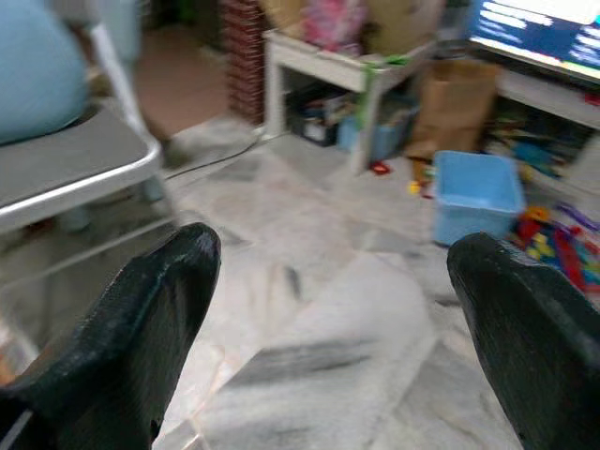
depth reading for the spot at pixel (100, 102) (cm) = 89.3
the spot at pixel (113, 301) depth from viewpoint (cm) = 6.1
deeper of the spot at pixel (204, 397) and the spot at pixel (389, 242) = spot at pixel (389, 242)
